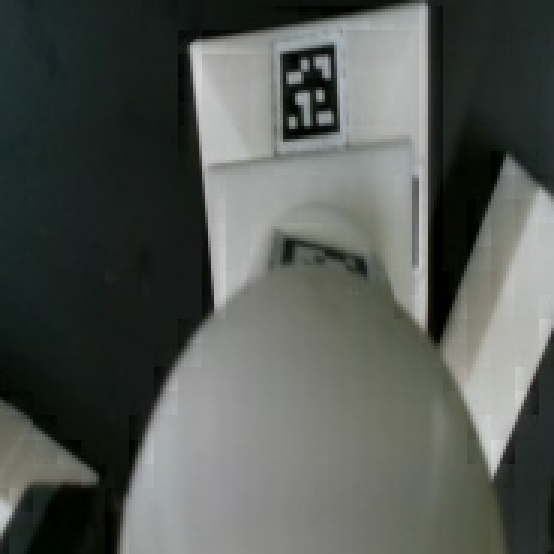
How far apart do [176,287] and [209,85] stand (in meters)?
0.055

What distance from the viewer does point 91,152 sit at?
0.195 meters

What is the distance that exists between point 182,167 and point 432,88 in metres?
0.100

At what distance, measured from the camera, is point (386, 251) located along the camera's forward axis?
4.96 inches

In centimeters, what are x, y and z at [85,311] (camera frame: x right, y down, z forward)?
(-8.2, 0.8, 20.9)

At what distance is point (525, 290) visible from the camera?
160mm

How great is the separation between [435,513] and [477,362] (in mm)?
108

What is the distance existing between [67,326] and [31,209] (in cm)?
3.1

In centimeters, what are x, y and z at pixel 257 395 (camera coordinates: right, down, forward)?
(-0.3, 1.1, 7.6)

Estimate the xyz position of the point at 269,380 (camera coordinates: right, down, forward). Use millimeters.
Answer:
(-1, 9, 77)

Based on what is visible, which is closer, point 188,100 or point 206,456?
point 206,456

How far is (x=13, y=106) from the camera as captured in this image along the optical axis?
0.637 feet

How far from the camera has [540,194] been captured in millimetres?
155

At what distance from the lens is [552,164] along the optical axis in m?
0.182

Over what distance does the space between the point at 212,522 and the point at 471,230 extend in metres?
0.151

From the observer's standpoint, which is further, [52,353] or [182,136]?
[52,353]

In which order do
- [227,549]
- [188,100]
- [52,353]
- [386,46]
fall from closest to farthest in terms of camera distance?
[227,549] → [386,46] → [188,100] → [52,353]

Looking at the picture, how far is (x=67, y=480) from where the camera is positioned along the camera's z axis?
216 millimetres

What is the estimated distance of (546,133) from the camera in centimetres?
18.0

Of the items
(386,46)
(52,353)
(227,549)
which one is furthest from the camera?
(52,353)

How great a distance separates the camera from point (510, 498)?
0.212 m

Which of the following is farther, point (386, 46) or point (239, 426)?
point (386, 46)
